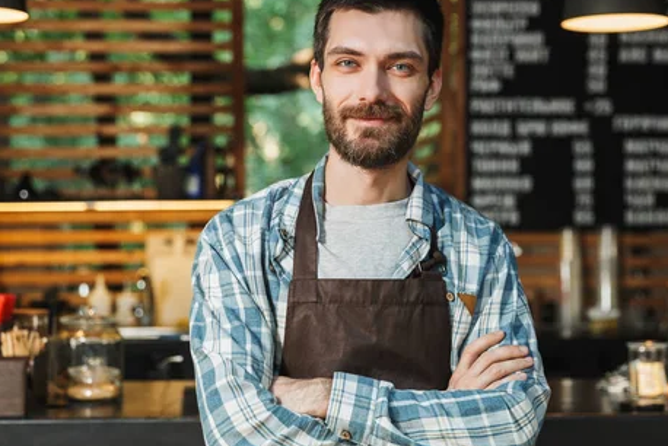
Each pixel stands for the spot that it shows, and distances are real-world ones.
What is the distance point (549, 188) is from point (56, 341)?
3.15 m

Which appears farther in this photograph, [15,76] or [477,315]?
[15,76]

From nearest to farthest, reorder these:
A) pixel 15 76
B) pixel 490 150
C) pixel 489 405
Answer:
pixel 489 405, pixel 490 150, pixel 15 76

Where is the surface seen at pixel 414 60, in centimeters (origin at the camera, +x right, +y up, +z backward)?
(14, 27, -200)

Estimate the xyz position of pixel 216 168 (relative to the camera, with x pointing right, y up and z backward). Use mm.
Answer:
(-566, 264, -5797)

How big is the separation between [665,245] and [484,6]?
1.51 m

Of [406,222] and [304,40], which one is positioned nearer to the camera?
[406,222]

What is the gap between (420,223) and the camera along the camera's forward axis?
208 centimetres

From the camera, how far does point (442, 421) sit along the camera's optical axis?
6.36ft

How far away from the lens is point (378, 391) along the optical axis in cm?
192

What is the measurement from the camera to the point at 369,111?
198 cm

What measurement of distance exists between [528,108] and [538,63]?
8.9 inches

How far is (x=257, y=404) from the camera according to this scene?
192 cm

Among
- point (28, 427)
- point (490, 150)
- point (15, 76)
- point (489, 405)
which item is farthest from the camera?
point (15, 76)

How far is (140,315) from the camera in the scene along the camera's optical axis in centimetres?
575

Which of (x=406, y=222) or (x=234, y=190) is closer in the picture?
(x=406, y=222)

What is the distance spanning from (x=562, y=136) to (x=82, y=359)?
3.16m

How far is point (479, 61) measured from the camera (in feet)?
19.0

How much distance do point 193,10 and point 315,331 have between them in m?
4.30

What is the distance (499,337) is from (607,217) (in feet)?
12.8

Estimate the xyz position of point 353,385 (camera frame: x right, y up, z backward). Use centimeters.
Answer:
(3, -26, -192)

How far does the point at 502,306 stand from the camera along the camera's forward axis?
83.3 inches

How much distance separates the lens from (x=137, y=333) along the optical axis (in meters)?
5.57
